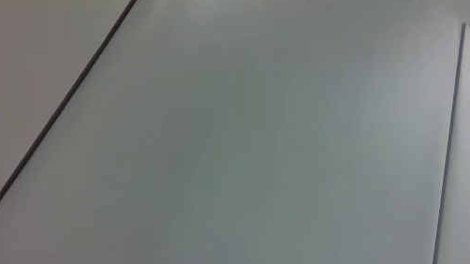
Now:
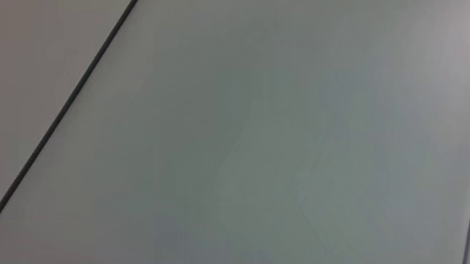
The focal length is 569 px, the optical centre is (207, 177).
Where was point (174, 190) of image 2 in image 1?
[129, 260]
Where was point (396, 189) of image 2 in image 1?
[357, 251]
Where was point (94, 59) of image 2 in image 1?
[45, 125]
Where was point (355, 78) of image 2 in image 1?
[312, 139]
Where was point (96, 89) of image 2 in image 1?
[47, 156]
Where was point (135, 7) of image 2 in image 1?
[89, 71]
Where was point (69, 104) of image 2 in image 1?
[18, 172]
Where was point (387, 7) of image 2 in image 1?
[341, 70]
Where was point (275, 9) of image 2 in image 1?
[232, 73]
